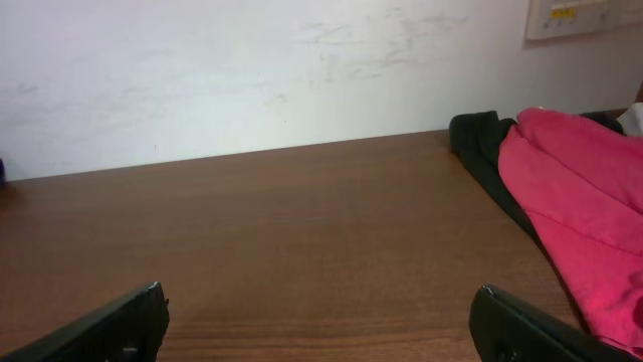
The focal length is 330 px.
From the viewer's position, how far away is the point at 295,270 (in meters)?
0.344

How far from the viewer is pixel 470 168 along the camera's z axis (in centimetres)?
48.0

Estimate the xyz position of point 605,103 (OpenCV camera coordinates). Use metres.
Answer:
(0.528, -0.141, 0.595)

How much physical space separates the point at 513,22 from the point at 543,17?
41 mm

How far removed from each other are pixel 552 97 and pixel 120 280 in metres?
0.739

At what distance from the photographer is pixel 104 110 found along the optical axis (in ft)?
2.007

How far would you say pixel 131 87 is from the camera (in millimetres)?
591

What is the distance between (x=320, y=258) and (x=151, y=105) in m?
0.462

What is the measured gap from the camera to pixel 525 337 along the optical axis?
71 mm

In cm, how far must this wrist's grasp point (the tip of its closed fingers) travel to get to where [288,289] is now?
24.3

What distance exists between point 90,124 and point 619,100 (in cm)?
99.3

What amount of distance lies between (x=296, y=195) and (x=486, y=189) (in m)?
0.259

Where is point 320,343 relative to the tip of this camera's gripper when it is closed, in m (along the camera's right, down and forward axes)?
(0.002, 0.100, 0.173)

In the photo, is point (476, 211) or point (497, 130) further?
point (497, 130)

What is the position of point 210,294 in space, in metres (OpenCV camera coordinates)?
(-0.110, 0.117, 0.332)

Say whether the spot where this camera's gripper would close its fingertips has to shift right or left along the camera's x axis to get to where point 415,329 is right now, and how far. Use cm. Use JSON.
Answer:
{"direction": "right", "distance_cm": 8.0}

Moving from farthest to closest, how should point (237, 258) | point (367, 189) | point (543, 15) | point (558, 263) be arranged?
point (543, 15)
point (367, 189)
point (237, 258)
point (558, 263)

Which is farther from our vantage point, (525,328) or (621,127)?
(621,127)

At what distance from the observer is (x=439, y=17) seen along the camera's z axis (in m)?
0.528

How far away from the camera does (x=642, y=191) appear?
0.326 m

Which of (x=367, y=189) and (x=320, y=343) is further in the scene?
(x=367, y=189)

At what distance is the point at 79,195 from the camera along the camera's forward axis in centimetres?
58.0

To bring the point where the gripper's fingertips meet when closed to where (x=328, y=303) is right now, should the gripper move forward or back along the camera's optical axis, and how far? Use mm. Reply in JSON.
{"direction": "forward", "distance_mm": 208}

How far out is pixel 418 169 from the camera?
1.635 ft

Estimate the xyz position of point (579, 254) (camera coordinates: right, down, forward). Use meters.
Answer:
(0.243, 0.070, 0.300)

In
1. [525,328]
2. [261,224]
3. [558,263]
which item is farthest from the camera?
[261,224]

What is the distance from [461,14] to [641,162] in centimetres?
32.5
